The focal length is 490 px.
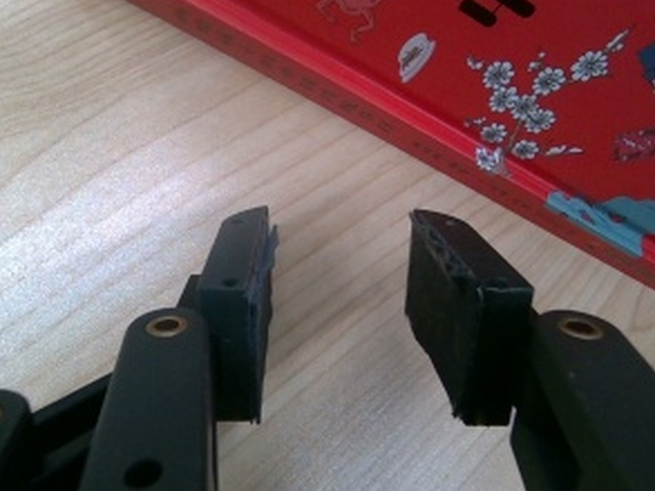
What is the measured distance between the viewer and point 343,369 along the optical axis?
11.3cm

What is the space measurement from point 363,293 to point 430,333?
31 mm

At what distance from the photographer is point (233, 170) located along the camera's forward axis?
11.6cm

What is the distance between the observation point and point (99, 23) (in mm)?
113

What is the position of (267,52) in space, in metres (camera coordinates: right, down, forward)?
(-0.015, -0.048, 0.120)

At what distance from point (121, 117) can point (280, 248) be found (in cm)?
4.8

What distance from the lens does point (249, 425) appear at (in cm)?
10.1

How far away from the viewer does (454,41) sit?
0.119m

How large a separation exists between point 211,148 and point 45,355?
58 millimetres

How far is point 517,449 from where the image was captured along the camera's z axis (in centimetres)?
7.4

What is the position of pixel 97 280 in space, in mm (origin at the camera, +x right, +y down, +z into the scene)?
(-47, 7, 96)

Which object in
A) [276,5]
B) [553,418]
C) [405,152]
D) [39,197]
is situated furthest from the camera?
[405,152]

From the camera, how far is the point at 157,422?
0.169ft

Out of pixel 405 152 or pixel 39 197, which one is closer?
pixel 39 197

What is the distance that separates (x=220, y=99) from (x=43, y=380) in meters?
0.075

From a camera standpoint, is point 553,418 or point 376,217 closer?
point 553,418

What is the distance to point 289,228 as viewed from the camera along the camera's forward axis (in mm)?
118

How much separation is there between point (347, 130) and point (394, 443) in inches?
3.17

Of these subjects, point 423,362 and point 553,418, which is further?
point 423,362

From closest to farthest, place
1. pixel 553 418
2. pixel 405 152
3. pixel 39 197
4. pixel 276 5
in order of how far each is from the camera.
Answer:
pixel 553 418 < pixel 39 197 < pixel 276 5 < pixel 405 152

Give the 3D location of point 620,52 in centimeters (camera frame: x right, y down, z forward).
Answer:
(6.4, -4.3, 11.1)

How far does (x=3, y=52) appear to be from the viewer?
10.2cm

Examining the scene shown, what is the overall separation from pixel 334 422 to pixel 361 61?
90 millimetres
